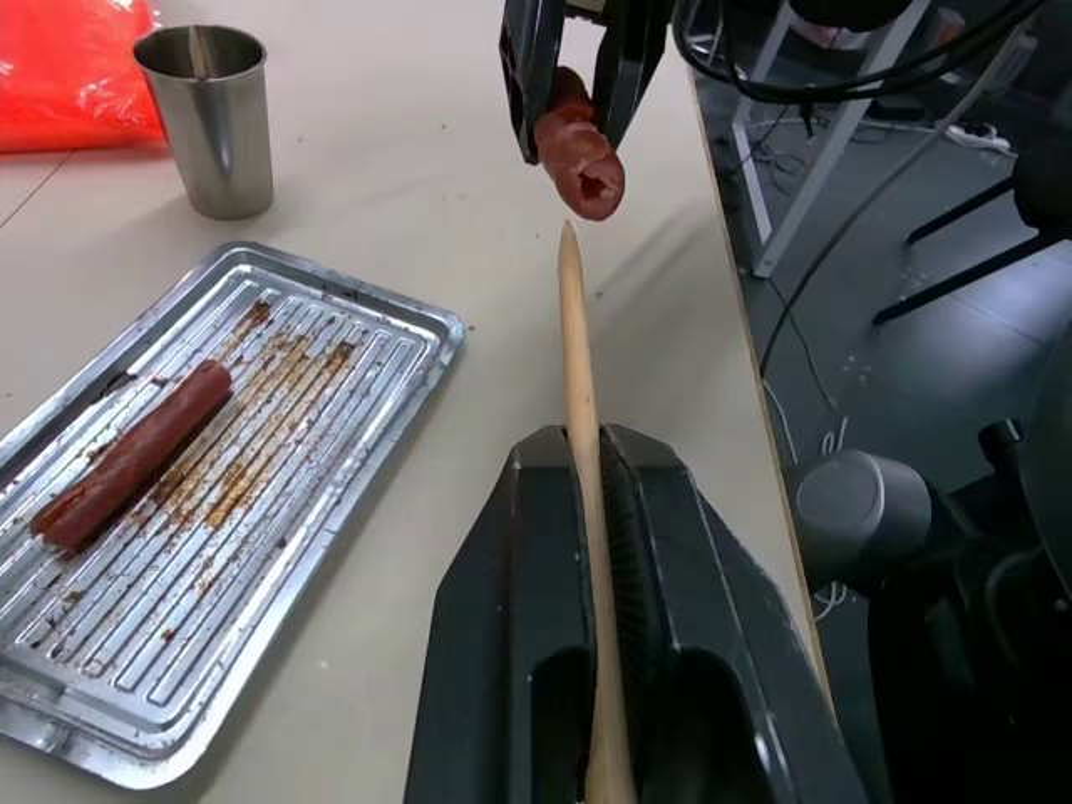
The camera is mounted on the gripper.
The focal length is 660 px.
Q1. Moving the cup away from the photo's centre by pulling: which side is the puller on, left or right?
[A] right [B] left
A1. [B] left

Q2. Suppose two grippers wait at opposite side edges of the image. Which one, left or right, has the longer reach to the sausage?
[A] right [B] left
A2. [A] right

